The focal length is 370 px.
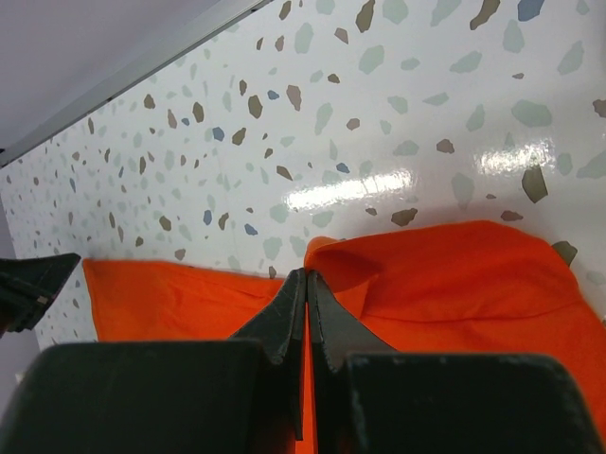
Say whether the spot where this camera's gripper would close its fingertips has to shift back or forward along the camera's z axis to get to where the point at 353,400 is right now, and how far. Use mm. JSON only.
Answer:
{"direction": "back", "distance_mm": 116}

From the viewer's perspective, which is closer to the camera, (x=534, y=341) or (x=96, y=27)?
(x=534, y=341)

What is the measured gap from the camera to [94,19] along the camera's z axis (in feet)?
0.985

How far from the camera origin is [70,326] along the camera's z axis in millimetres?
604

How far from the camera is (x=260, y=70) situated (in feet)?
0.967

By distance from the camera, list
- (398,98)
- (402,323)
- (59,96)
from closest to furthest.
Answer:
(398,98) → (402,323) → (59,96)

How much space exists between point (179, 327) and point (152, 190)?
0.513 feet

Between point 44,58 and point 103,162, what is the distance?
130 millimetres

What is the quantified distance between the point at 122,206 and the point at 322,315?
0.424 meters

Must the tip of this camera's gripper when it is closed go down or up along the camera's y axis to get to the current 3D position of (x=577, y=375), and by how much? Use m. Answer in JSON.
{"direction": "down", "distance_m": 0.061}

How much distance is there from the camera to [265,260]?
329mm

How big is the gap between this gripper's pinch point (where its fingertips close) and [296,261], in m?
0.161

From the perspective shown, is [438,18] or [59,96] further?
[59,96]

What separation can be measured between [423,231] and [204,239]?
223 mm

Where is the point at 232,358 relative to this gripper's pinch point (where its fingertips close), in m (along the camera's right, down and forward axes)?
(-0.006, -0.007, -0.116)

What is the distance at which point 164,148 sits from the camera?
0.381 meters

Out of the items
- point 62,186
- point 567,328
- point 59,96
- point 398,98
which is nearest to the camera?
point 567,328

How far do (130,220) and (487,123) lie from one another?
395 millimetres

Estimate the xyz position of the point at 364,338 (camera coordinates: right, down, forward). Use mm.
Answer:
(12, 23, 81)

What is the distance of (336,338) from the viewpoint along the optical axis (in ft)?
0.261

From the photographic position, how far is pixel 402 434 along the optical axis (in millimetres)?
29

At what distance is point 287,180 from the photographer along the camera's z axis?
0.983 ft

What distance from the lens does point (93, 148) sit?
0.462 meters

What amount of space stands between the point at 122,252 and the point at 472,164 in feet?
1.376

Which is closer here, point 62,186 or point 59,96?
point 59,96

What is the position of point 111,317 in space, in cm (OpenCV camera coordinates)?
(-27.5, 11.7, 51.0)

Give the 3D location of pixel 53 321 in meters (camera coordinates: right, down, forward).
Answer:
(-0.448, 0.154, 0.642)
